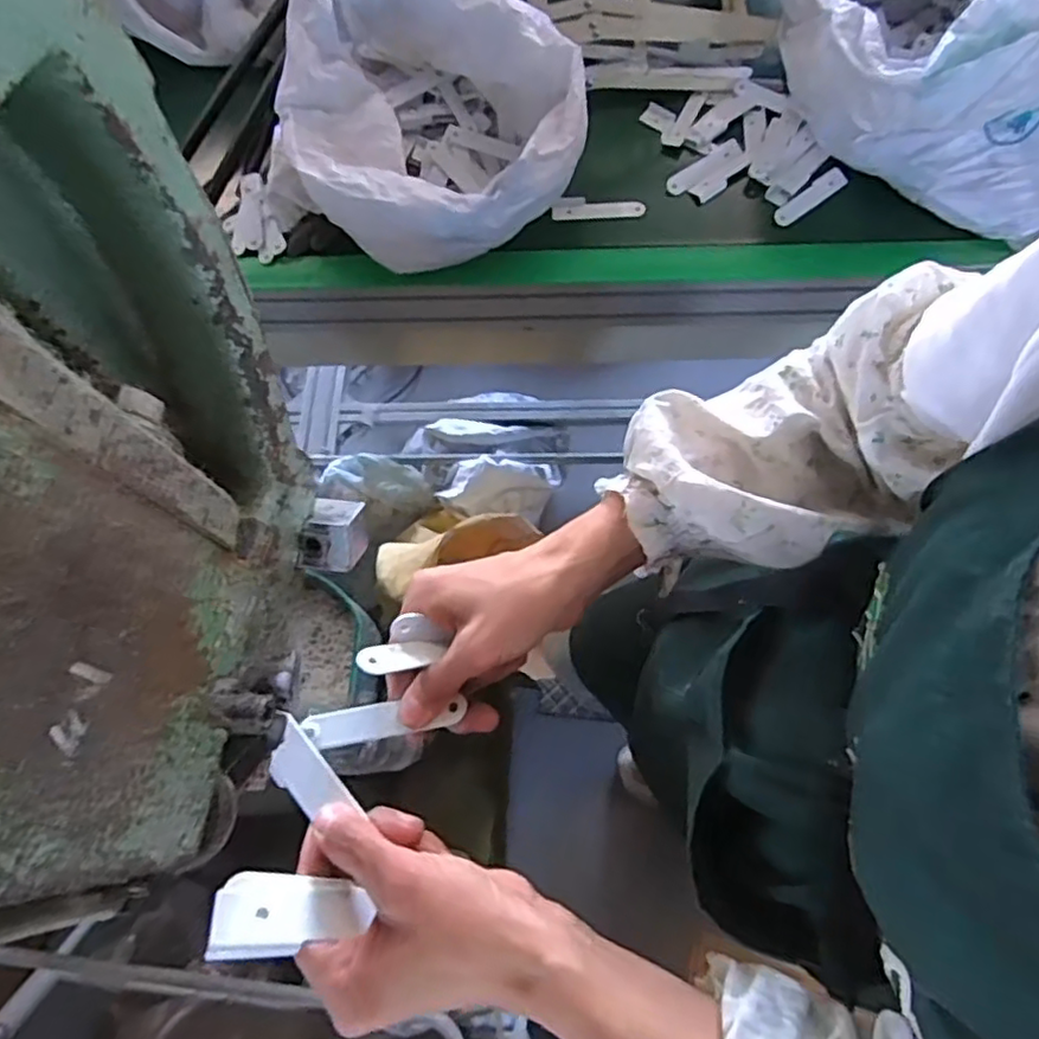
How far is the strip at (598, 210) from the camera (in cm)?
75.4
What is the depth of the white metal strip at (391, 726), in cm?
37.1
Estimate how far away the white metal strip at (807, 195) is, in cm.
74.8
